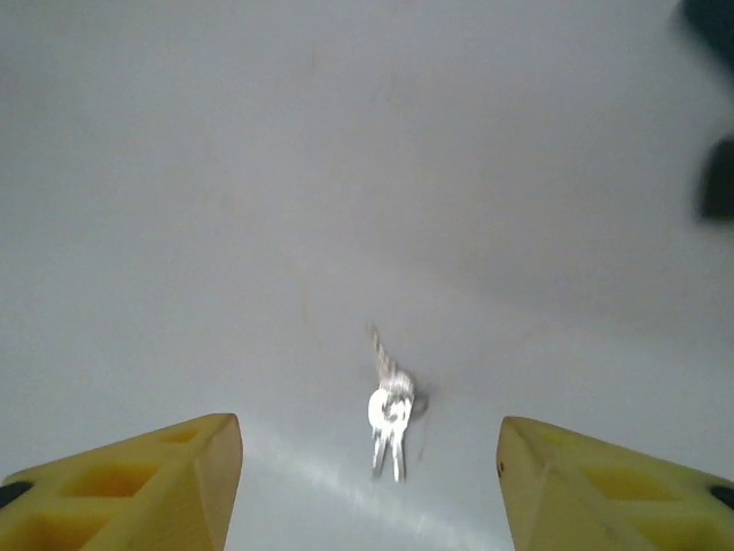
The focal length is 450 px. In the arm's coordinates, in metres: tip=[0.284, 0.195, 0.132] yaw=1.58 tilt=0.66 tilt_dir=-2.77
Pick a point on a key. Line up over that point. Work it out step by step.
Key: at (390, 416)
Going straight down, the gripper lands at: (434, 386)
Gap right in the image ≈ -0.019 m
Gap up in the image ≈ -0.014 m
Image right, in the arm's axes = (cos(yaw), sin(yaw)) = (cos(1.58), sin(1.58)) = (-0.009, 1.000)
Image up, in the arm's axes = (-sin(yaw), cos(yaw)) = (-1.000, -0.009)
Move = gap right × image right + gap up × image up = -0.019 × (-0.009, 1.000) + (-0.014) × (-1.000, -0.009) = (0.014, -0.019) m
Target = tip + move = (0.284, 0.195) + (0.014, -0.019) = (0.298, 0.176) m
Distance to move = √(0.014² + (-0.019)²) = 0.024 m
Lined up before the move (within 0.02 m)? 0.024 ≥ 0.02, so no
